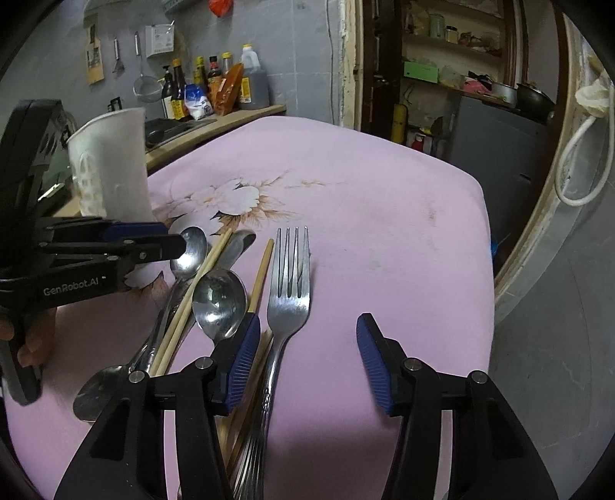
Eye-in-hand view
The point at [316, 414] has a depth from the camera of 9.9 centimetres.
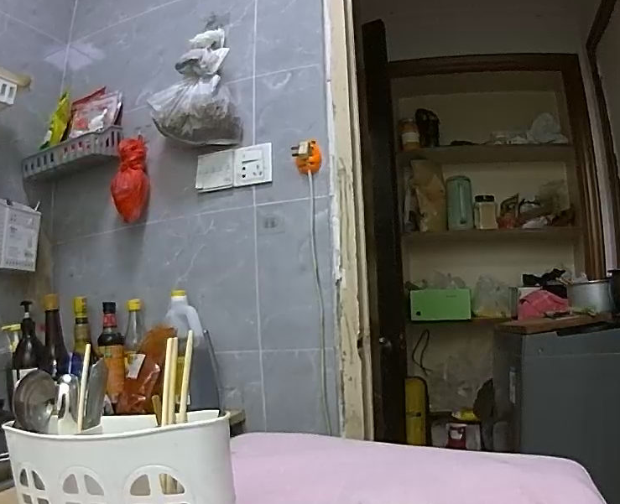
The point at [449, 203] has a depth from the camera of 223.0 centimetres.
